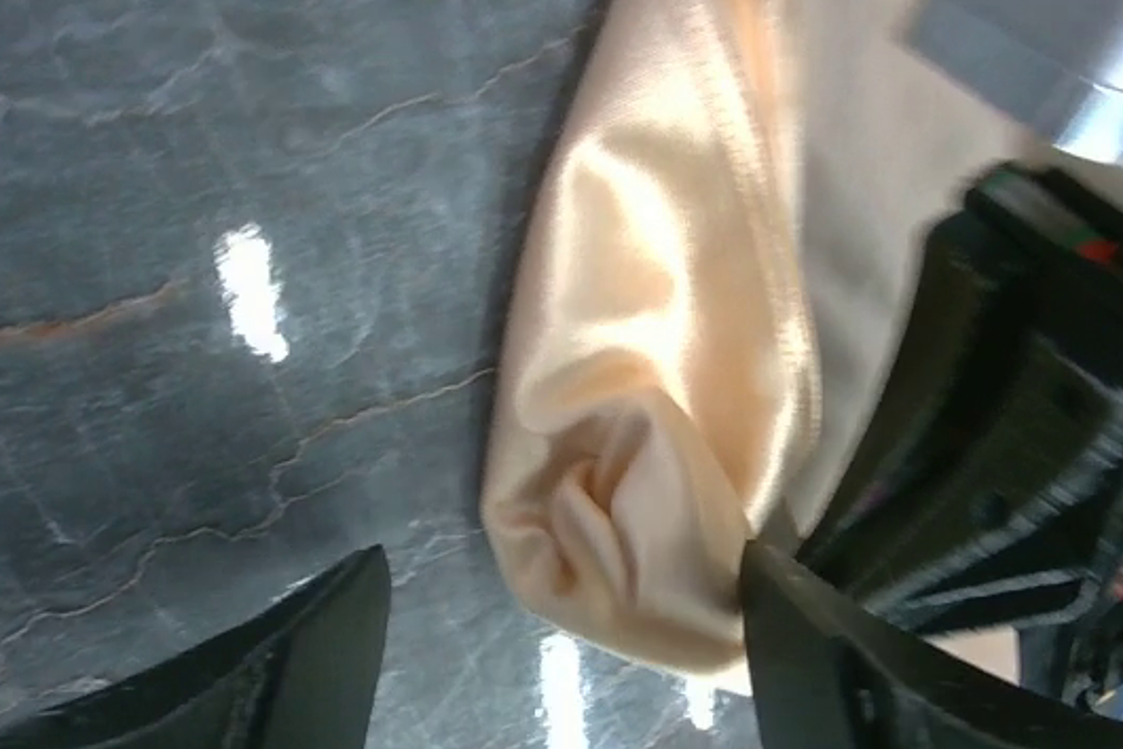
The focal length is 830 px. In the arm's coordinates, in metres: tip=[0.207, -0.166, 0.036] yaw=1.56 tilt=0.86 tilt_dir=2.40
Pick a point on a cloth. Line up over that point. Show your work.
Cloth: at (760, 155)
Spot straight below the gripper: (478, 524)
Offset right in the image ≈ 0.071 m
Offset up in the image ≈ 0.075 m
Image right, in the arm's axes = (cos(yaw), sin(yaw)) = (cos(1.56), sin(1.56)) = (0.011, 1.000)
Image up, in the arm's axes = (-sin(yaw), cos(yaw)) = (-1.000, 0.011)
Move = offset right · image right + offset up · image up = 0.071 · (0.011, 1.000) + 0.075 · (-1.000, 0.011) = (-0.074, 0.072) m
Goal = tip + move = (0.207, -0.166) + (-0.074, 0.072) = (0.133, -0.094) m
Length of the move = √((-0.074)² + 0.072²) = 0.103 m
Lined up before moving (within 0.02 m)? 0.103 ≥ 0.02, so no
